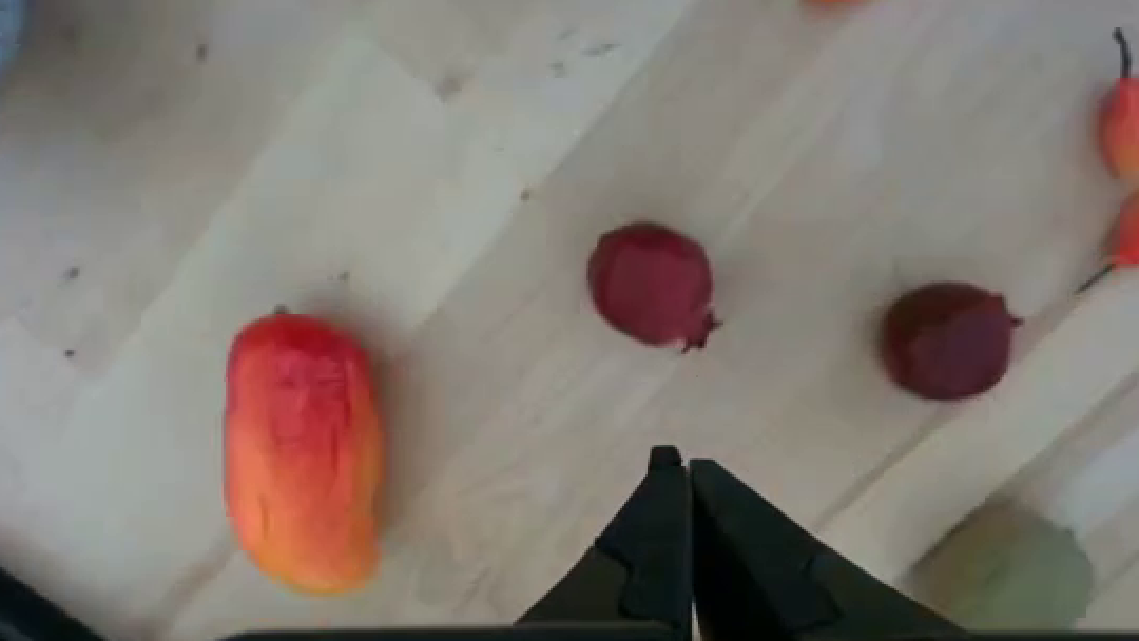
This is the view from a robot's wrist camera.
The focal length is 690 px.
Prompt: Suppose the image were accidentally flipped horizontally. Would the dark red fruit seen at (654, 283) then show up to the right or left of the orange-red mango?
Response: left

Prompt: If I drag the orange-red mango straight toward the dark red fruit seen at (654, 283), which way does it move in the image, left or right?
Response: right

